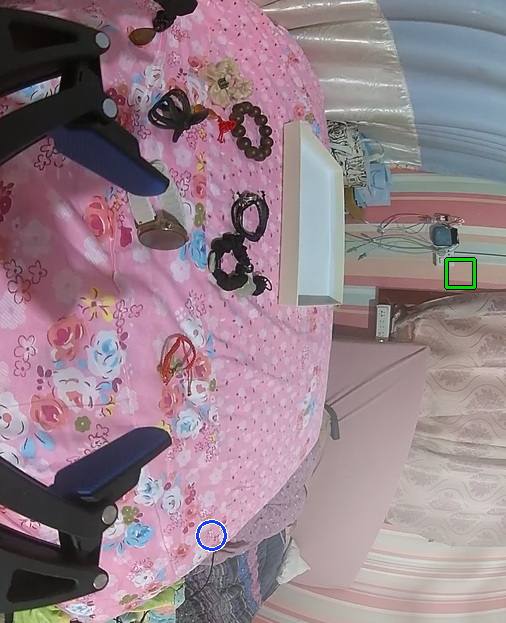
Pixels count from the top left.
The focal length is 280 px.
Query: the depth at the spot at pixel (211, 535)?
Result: About 331 millimeters
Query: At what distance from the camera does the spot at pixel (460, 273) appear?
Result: About 959 millimeters
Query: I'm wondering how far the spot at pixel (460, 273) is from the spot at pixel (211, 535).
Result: About 1253 millimeters
